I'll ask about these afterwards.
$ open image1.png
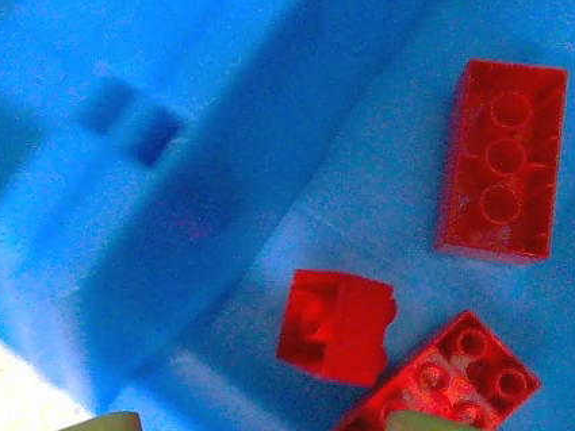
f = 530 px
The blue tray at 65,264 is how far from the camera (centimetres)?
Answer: Approximately 8.7 cm.
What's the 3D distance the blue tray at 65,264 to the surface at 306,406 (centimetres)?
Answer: I'd say 12.3 cm.
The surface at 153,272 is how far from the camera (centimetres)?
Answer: It's roughly 11.3 cm from the lens.
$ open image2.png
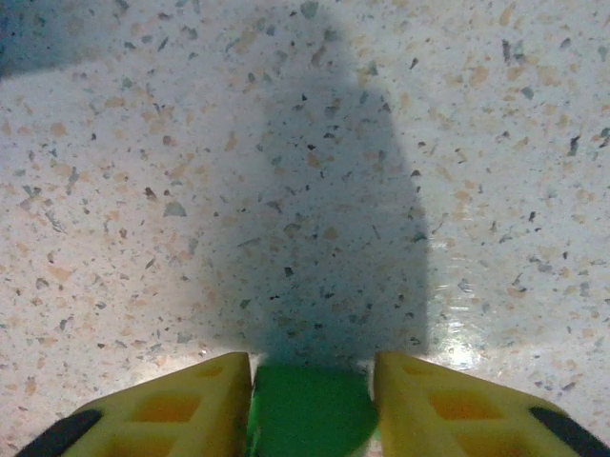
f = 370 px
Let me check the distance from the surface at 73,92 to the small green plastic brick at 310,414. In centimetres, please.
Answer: It comes to 9.2 cm.
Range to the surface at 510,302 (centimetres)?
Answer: The camera is 9.4 cm from the surface at 510,302.
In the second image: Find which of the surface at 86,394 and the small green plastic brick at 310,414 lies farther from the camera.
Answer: The surface at 86,394 is deeper.
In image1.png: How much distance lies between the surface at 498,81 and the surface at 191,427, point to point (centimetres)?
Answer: My estimate is 14.8 cm.
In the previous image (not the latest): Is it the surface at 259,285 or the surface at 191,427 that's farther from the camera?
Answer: I'd go with the surface at 259,285.
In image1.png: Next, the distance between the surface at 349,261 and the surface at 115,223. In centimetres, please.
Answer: About 11.9 cm, straight-line.
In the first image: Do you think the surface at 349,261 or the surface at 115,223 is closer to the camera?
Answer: The surface at 115,223.
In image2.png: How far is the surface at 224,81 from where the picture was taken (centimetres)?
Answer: The surface at 224,81 sits about 8.3 cm away.
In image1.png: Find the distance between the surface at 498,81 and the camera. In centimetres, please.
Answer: 18.5 cm, roughly.
